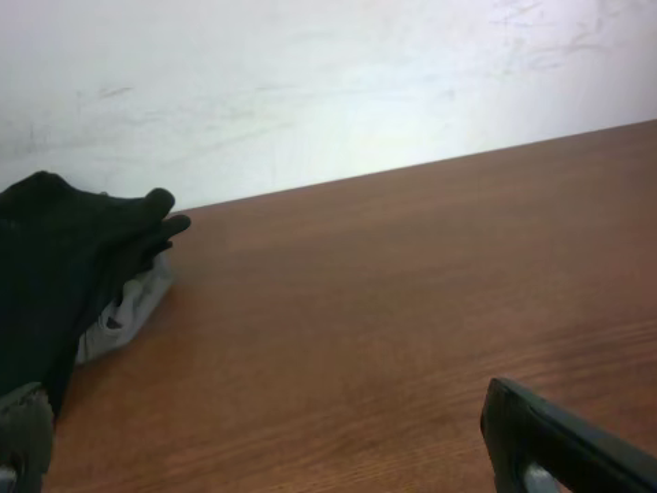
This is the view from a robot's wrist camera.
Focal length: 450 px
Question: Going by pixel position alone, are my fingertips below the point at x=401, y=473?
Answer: No.

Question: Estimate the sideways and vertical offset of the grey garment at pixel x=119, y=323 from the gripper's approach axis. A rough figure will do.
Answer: Left by 125 mm, down by 146 mm.

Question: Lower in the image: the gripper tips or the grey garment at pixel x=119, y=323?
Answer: The gripper tips.

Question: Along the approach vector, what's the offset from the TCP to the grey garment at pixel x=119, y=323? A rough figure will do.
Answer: 231 mm.

